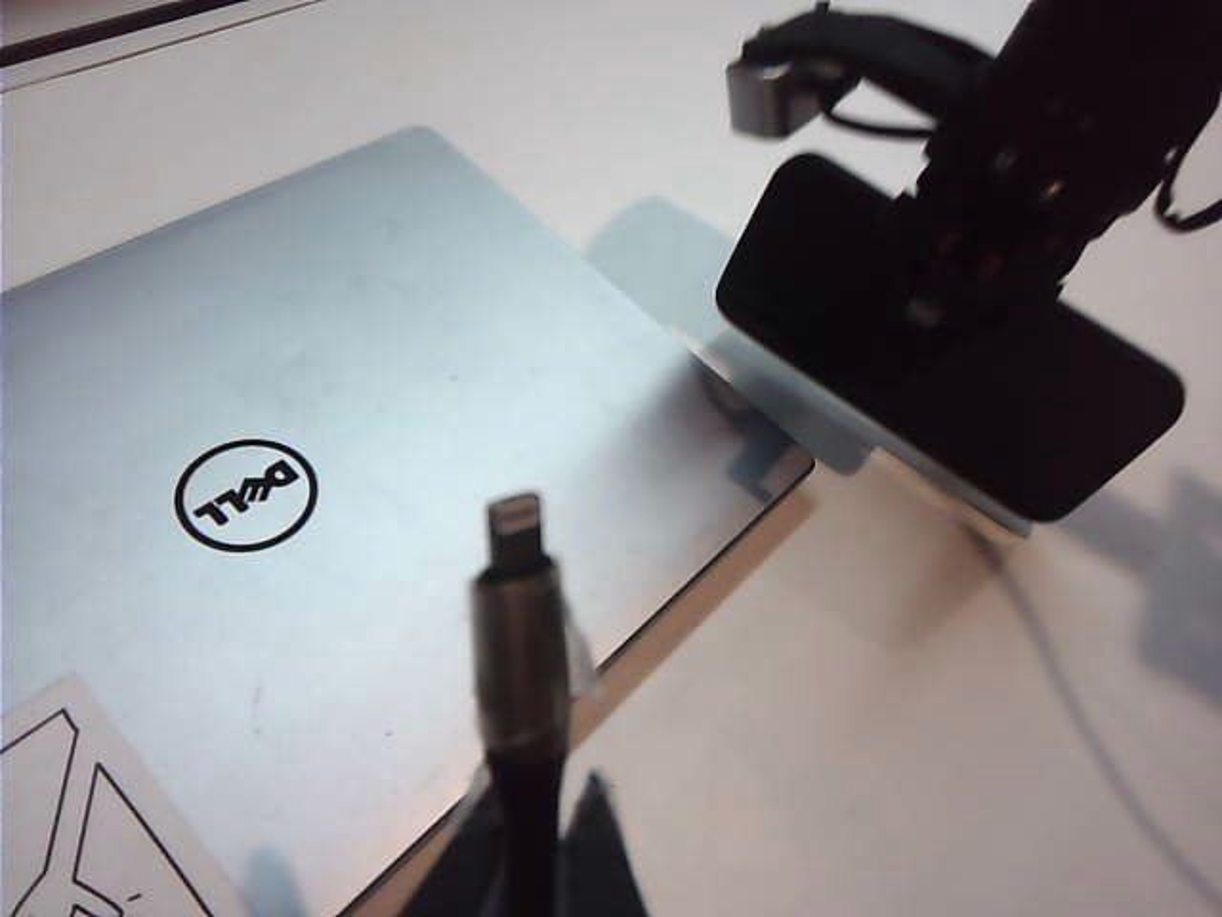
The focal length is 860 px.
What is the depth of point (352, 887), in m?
0.217
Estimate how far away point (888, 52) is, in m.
0.259
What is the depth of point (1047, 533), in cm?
34.8
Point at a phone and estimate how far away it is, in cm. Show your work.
Pixel: (946, 365)
Edges: (747, 229), (1129, 463)
Size in pixels = √((1129 − 747)² + (463 − 229)²) = 448 px
Real size ≈ 15.8 cm
Distance = focal length × real size / size in pixels = 860 × 15.8 / 448 = 30.3 cm
